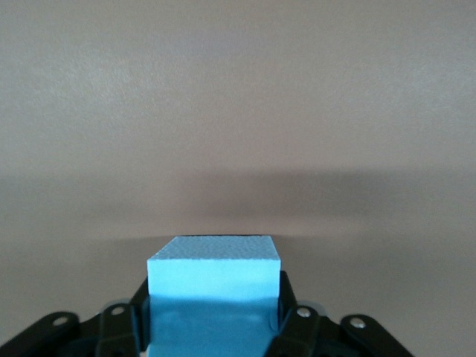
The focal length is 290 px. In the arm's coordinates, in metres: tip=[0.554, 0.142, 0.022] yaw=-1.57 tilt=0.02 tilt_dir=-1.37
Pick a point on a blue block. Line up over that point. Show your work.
Blue block: at (214, 271)
Spot straight below the gripper: (220, 284)
Error right in the picture ≈ -0.001 m
Error up in the picture ≈ 0.022 m
Picture right, in the arm's axes = (cos(yaw), sin(yaw)) = (cos(-1.57), sin(-1.57)) = (0.001, -1.000)
Picture up, in the arm's axes = (-sin(yaw), cos(yaw)) = (1.000, 0.001)
Move = error right × picture right + error up × picture up = -0.001 × (0.001, -1.000) + 0.022 × (1.000, 0.001) = (0.022, 0.001) m
Goal = tip + move = (0.554, 0.142) + (0.022, 0.001) = (0.576, 0.143) m
Length of the move = √(0.022² + 0.001²) = 0.022 m
Already lined up (within 0.02 m)? 0.022 ≥ 0.02, so no
